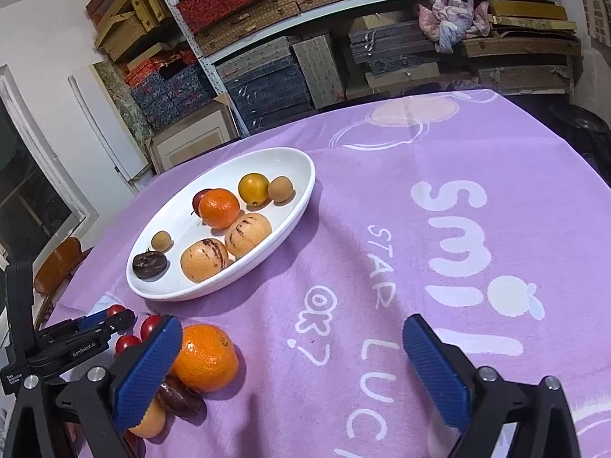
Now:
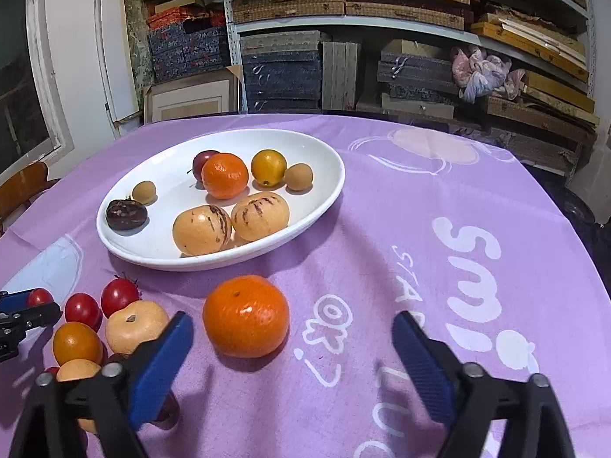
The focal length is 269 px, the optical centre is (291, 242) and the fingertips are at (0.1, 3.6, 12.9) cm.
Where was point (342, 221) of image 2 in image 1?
[321, 217]
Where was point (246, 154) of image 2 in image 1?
[234, 183]
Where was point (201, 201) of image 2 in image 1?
[206, 235]
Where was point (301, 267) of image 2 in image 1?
[292, 268]
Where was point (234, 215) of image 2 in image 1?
[225, 241]
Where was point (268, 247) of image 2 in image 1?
[255, 259]
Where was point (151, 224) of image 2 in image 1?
[172, 265]
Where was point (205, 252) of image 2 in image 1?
[207, 277]
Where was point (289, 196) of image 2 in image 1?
[274, 209]
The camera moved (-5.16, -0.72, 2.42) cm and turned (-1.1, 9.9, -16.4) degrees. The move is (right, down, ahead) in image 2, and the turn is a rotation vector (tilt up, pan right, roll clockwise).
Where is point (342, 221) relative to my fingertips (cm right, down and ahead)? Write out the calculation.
Same point in image 1: (321, 217)
Lens distortion: small
Corrected for the turn = (321, 217) rotated by (1.1, -9.9, 16.4) degrees = (282, 215)
Disparity in x = 282 - 342 = -60 px
Pixels from centre = 282 - 291 = -9 px
Depth = (focal length * move right - pixels from centre * move ahead) / disparity = (269 * (-5.16) - (-9) * 2.42) / (-60) = (-1388.04 - (-21.78)) / (-60) = -1366.26 / (-60) = 22.8 cm
Right of the camera = (x - centre x) * depth / focal length = (342 - 291) * 22.8 / 269 = 4.3 cm
Down from the camera = (y - centre y) * depth / focal length = (221 - 242) * 22.8 / 269 = -1.8 cm
Offset = (right, down, depth) - fingertips = (4.3, -1.8, 22.8) - (0.1, 3.6, 12.9) = (4.2, -5.4, 9.9) cm
If I closed now, would that point be between the fingertips? no
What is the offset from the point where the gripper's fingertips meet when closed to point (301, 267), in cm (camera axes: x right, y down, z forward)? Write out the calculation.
Same point in image 1: (292, 268)
Lens distortion: small
Corrected for the turn = (292, 268) rotated by (1.1, -9.9, 16.4) degrees = (239, 256)
Disparity in x = 239 - 301 = -62 px
Pixels from centre = 239 - 291 = -52 px
Depth = (focal length * move right - pixels from centre * move ahead) / disparity = (269 * (-5.16) - (-52) * 2.42) / (-62) = (-1388.04 - (-125.84)) / (-62) = -1262.2 / (-62) = 20.4 cm
Right of the camera = (x - centre x) * depth / focal length = (301 - 291) * 20.4 / 269 = 0.8 cm
Down from the camera = (y - centre y) * depth / focal length = (267 - 242) * 20.4 / 269 = 1.9 cm
Offset = (right, down, depth) - fingertips = (0.8, 1.9, 20.4) - (0.1, 3.6, 12.9) = (0.7, -1.7, 7.5) cm
If I closed now, would that point be between the fingertips? no
